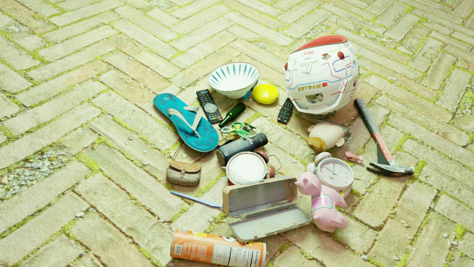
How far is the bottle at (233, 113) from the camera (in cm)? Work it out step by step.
Opposite edges: (219, 127), (244, 103)
Real size ≈ 11.0 cm
Size in pixels = sqrt((244 - 219)^2 + (127 - 103)^2) = 35 px
Focal length ≈ 340 px
Distance = focal length * real size / size in pixels = 340 * 11.0 / 35 = 106.9 cm
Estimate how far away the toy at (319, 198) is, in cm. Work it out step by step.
Opposite edges: (303, 172), (333, 231)
Real size ≈ 16.9 cm
Size in pixels = sqrt((333 - 303)^2 + (231 - 172)^2) = 66 px
Distance = focal length * real size / size in pixels = 340 * 16.9 / 66 = 87.1 cm
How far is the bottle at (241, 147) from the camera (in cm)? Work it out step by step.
Opposite edges: (217, 158), (265, 134)
Real size ≈ 15.7 cm
Size in pixels = sqrt((265 - 217)^2 + (158 - 134)^2) = 54 px
Distance = focal length * real size / size in pixels = 340 * 15.7 / 54 = 98.9 cm
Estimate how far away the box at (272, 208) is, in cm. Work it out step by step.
Opposite edges: (223, 211), (297, 189)
Real size ≈ 19.0 cm
Size in pixels = sqrt((297 - 223)^2 + (211 - 189)^2) = 77 px
Distance = focal length * real size / size in pixels = 340 * 19.0 / 77 = 83.9 cm
